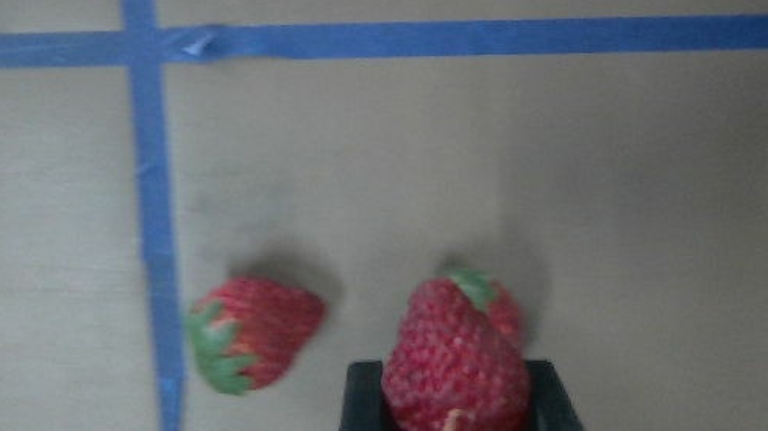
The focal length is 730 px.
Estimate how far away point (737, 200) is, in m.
0.213
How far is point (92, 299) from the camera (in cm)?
22.0
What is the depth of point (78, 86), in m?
0.210
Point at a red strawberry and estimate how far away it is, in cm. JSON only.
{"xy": [248, 327], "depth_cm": 19.3}
